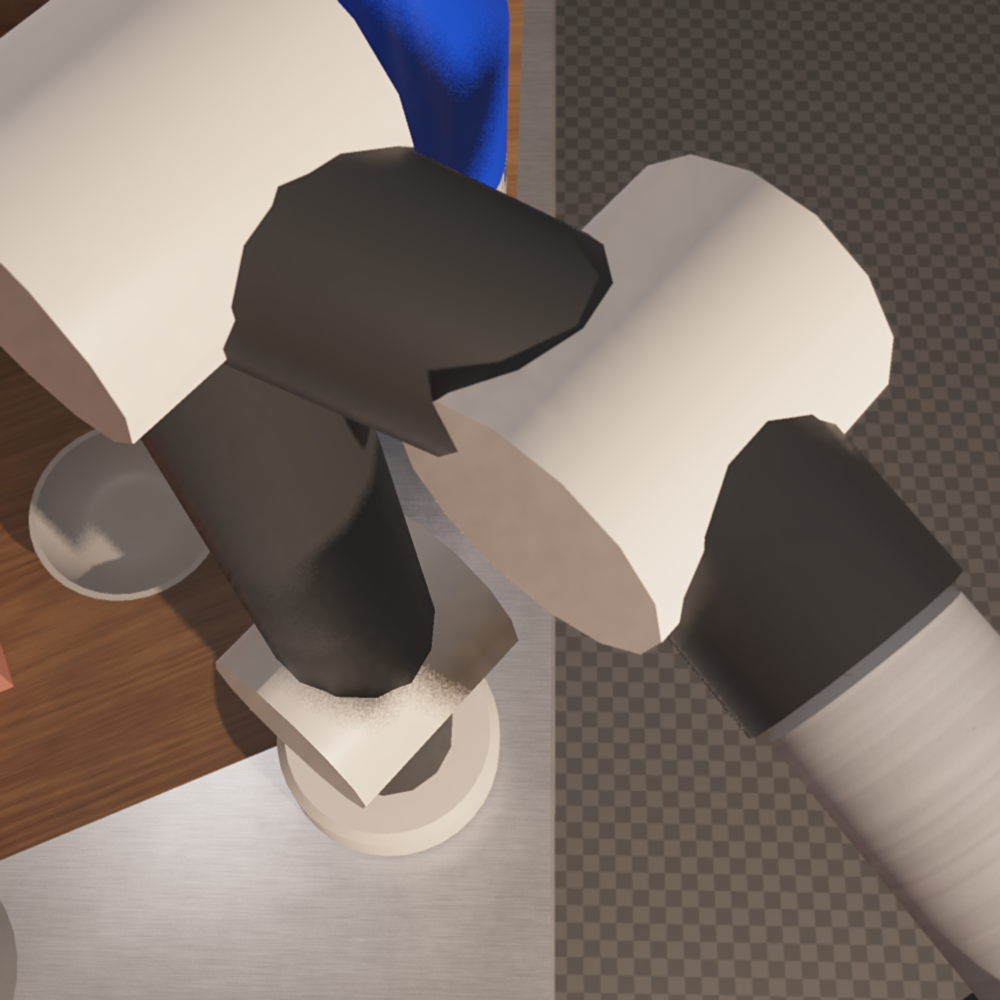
Input: How far off is pixel [906, 881] from whoever took this picture in inches? Format: JSON
Output: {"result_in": 10.9}
Input: How far back from the lens is the bowl seen at [111, 522] in inches? Format: JSON
Output: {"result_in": 26.7}
Input: How far away from the viewer does pixel [353, 7] sit in inches? Format: JSON
Output: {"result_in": 18.5}
